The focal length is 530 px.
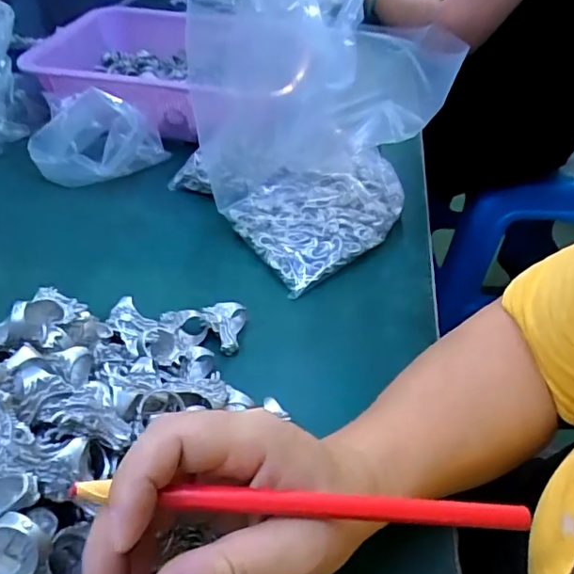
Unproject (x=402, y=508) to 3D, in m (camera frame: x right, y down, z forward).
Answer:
(0.043, 0.083, 0.199)

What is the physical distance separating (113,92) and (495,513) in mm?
483

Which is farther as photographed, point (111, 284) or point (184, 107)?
point (184, 107)

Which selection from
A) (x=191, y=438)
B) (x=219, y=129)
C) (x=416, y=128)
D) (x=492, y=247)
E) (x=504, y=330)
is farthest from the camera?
(x=492, y=247)

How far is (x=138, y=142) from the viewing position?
1.794 feet

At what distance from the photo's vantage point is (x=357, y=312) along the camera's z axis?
42.5 cm

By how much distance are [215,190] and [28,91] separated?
27.3cm

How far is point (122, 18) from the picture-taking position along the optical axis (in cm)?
65.5

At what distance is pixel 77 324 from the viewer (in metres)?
0.342

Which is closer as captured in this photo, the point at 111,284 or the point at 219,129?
the point at 111,284

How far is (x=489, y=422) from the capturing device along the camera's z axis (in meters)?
0.280

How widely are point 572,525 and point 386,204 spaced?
32.3cm

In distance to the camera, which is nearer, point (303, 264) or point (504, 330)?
point (504, 330)

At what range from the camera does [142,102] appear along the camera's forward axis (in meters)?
0.543

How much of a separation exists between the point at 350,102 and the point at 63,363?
0.282 metres

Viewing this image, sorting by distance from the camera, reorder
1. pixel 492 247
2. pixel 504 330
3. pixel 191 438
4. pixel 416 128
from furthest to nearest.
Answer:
1. pixel 492 247
2. pixel 416 128
3. pixel 504 330
4. pixel 191 438

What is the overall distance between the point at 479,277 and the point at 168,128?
0.802 m

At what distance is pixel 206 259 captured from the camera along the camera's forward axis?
0.465 m

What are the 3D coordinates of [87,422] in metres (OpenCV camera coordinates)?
(-0.095, 0.065, 0.256)

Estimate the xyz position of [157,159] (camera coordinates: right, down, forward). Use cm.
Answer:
(-13.6, -13.4, 56.9)

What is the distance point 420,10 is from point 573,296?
24.94 inches

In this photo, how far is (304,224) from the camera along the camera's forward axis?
461mm

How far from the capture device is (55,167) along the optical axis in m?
0.534
